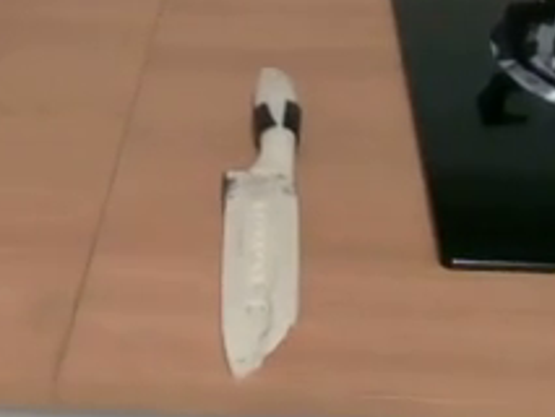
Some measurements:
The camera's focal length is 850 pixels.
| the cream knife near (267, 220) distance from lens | 19 inches |
